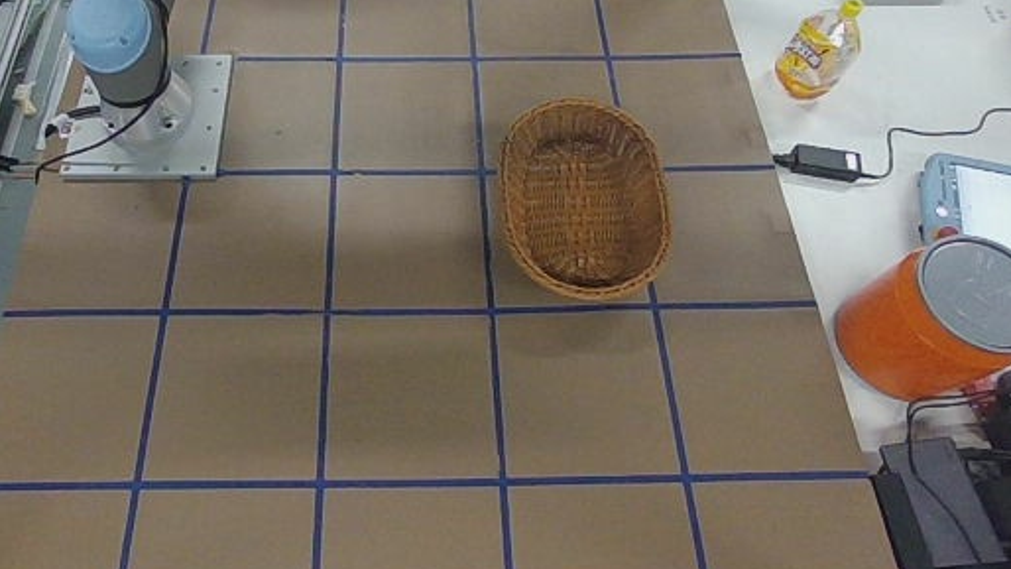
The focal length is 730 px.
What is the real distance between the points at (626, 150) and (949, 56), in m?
0.764
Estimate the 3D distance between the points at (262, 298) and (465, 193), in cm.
35.3
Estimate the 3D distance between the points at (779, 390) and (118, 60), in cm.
103.5
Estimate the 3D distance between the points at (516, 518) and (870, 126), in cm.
96.5
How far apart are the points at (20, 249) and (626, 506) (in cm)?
95.1
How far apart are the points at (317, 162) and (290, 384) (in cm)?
36.7
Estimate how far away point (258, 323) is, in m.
1.054
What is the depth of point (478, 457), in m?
0.959
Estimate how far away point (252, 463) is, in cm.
95.7
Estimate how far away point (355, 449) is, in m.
0.966
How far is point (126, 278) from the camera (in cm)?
108.9
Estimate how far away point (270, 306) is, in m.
1.066
